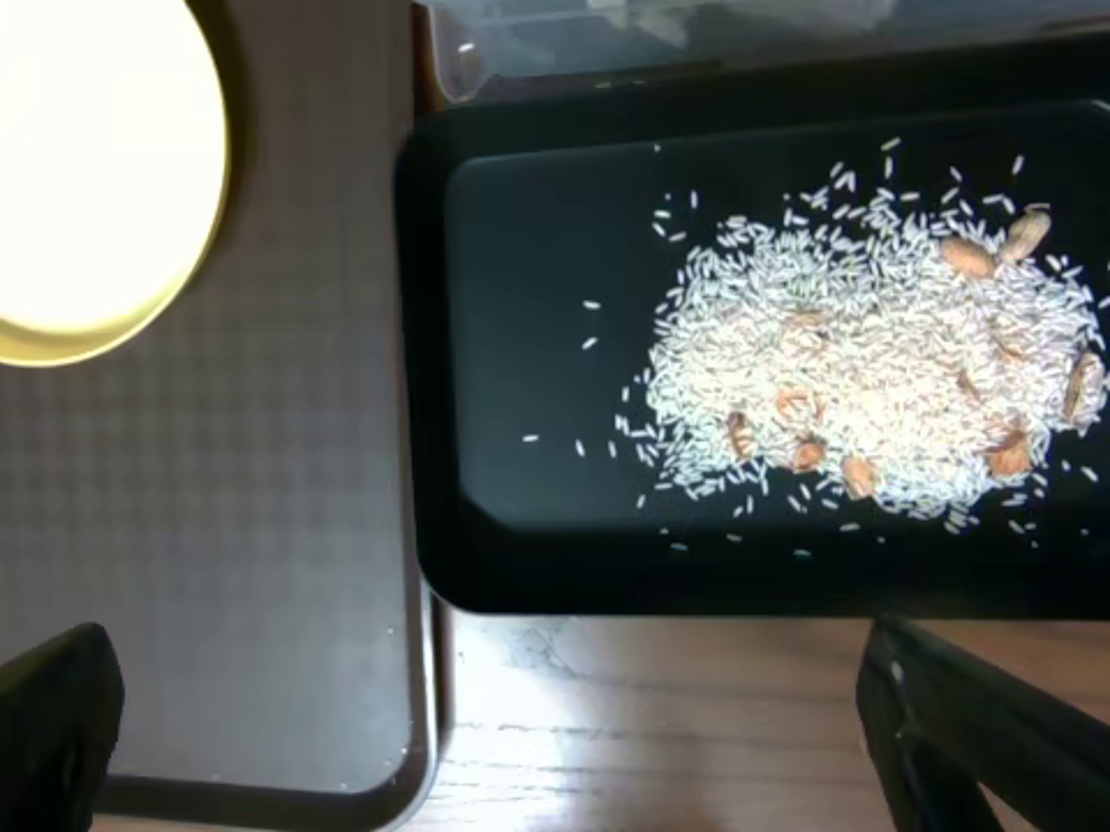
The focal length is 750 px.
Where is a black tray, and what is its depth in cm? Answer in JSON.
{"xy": [535, 181], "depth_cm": 30.0}
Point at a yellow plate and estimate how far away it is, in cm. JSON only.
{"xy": [35, 130], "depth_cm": 33.0}
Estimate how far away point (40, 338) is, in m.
0.339
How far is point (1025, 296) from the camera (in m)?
0.271
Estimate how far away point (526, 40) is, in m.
0.288
